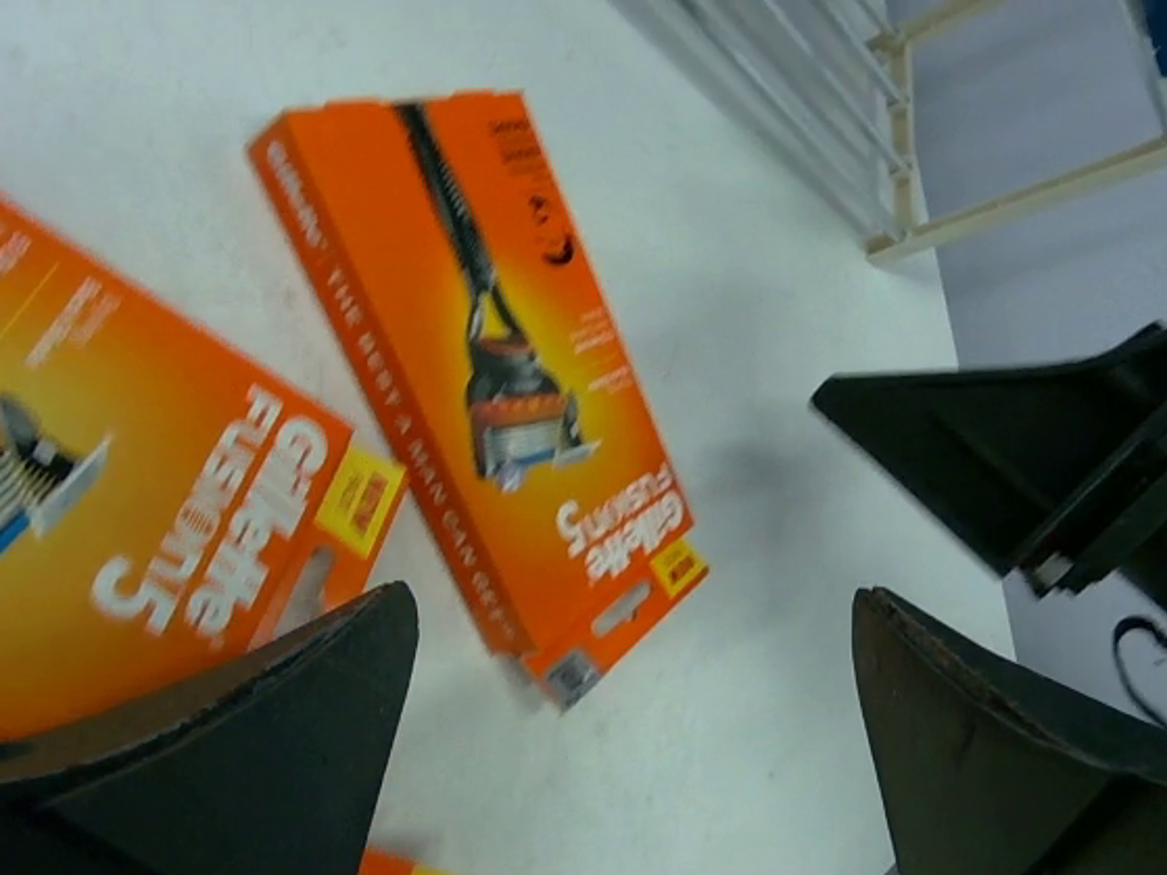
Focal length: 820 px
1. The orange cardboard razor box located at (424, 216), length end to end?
19.3 cm
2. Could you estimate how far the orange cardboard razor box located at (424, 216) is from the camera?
25.2 cm
